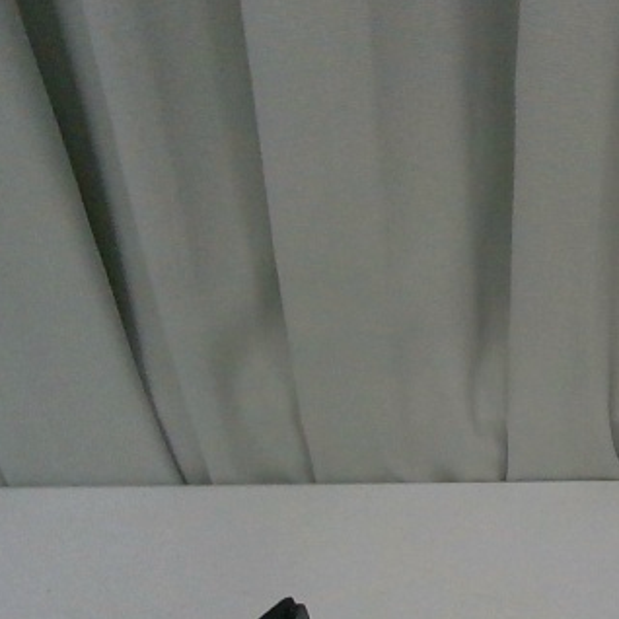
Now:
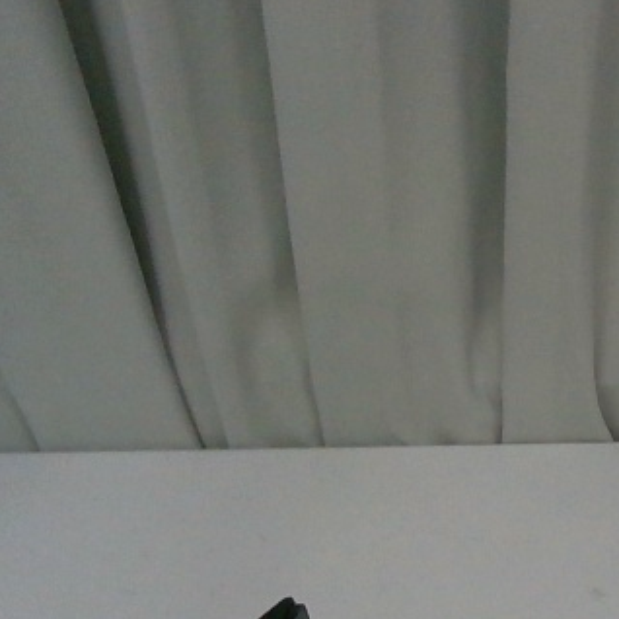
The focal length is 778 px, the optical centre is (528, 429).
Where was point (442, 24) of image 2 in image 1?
[444, 23]
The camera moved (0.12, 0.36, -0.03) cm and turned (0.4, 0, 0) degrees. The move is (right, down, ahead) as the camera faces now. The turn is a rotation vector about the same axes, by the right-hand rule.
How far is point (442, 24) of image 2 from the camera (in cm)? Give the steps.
Same point in image 1: (444, 23)
Lens distortion: small
With the camera's turn undone = (444, 23) rotated by (-0.4, 0, 0) degrees = (444, 30)
Disparity in y = 30 - 24 = 6 px, too small to triangulate
Estimated depth ~ 40.8 cm
